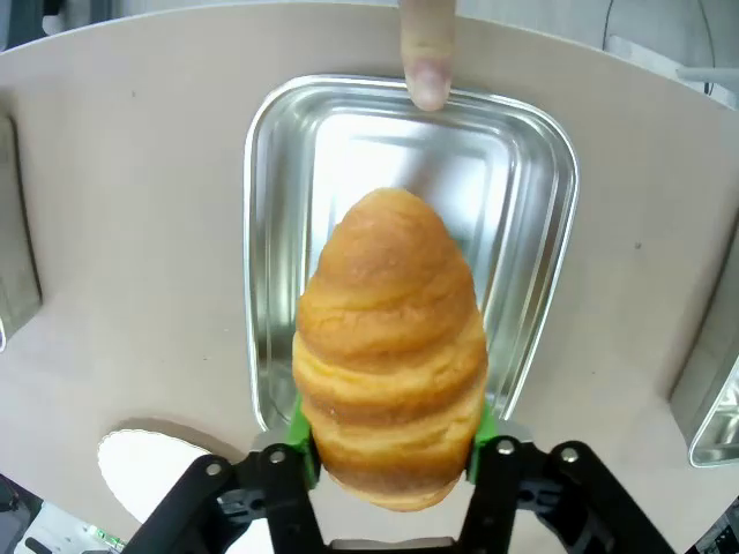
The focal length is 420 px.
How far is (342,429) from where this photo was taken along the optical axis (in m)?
0.104

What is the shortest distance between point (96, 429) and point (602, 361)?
0.431m

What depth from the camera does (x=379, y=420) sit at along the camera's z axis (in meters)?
0.100

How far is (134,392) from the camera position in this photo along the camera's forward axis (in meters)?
0.292

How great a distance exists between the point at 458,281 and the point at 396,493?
0.065 meters

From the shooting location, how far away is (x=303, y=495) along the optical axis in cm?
8.9

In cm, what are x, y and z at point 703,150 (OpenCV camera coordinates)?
(18.5, -7.5, 16.9)

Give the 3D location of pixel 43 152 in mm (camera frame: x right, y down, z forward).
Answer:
(-223, -91, 211)

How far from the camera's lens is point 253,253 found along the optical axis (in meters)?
0.171

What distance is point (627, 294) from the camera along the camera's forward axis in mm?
212

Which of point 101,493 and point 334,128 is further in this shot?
point 101,493

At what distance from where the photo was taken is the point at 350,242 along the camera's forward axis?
9.3 cm

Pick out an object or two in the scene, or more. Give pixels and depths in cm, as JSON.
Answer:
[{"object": "bread", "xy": [389, 358], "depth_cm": 9.5}, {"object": "container", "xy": [261, 232], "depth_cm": 17.1}]

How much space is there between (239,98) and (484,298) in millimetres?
165

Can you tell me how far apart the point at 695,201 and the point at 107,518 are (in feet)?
2.249

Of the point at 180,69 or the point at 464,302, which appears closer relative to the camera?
the point at 464,302

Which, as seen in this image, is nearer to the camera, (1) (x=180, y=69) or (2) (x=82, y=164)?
(1) (x=180, y=69)

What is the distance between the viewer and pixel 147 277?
24.3cm
